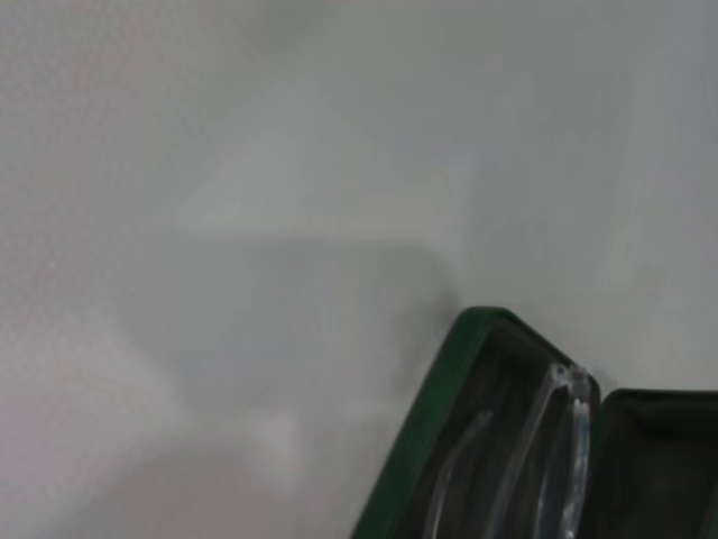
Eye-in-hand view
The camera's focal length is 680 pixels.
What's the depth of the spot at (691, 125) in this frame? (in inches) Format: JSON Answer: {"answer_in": 11.5}
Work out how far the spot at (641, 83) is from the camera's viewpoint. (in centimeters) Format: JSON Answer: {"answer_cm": 27.3}
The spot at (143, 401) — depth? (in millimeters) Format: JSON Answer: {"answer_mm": 169}
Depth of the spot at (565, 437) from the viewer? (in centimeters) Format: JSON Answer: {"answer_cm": 22.2}
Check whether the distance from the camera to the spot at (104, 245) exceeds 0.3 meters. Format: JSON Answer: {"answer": false}
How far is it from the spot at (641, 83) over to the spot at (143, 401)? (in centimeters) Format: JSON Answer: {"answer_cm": 22.2}
